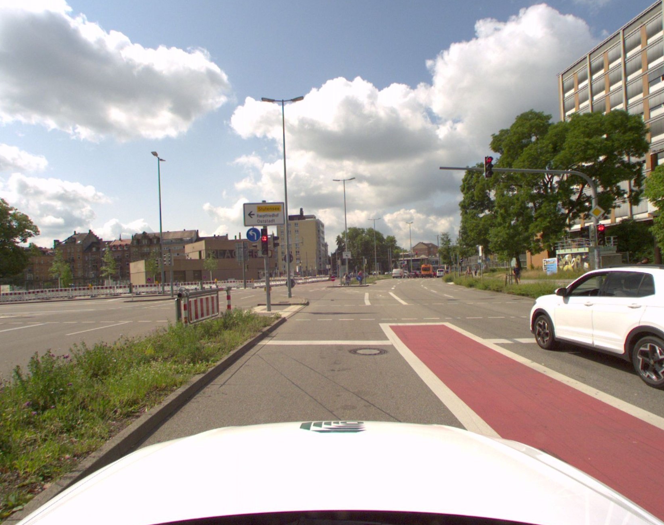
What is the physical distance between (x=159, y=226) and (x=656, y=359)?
35.7 metres

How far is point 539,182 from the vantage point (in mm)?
52293

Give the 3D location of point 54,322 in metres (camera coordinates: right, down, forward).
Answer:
(-10.17, 2.17, 14.05)

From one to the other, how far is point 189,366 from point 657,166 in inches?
794

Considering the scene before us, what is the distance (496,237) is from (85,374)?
24386mm

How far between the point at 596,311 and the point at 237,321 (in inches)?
292

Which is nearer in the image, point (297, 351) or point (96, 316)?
point (297, 351)

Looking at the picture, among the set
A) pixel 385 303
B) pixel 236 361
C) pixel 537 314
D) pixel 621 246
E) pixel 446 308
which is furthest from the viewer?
pixel 621 246

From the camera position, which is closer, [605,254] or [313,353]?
[313,353]

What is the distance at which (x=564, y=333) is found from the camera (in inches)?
269

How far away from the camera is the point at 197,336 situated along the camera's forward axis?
6.67 metres

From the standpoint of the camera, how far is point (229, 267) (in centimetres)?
6406

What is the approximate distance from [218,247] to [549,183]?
47.9 m

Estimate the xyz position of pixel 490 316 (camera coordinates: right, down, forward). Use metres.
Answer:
(5.24, 1.77, 13.01)

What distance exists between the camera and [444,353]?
23.9 feet

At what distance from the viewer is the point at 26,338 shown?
997 cm

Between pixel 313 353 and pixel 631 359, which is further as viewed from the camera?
pixel 313 353

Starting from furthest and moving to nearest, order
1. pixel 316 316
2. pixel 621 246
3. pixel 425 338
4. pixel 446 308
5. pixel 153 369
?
pixel 621 246 → pixel 446 308 → pixel 316 316 → pixel 425 338 → pixel 153 369

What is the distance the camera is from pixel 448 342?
8.34 meters

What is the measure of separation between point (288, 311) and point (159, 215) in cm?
2396

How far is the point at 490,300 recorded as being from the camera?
64.1ft

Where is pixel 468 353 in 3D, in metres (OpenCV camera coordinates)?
(2.48, 1.65, 7.13)

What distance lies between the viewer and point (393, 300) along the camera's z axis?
71.8 ft
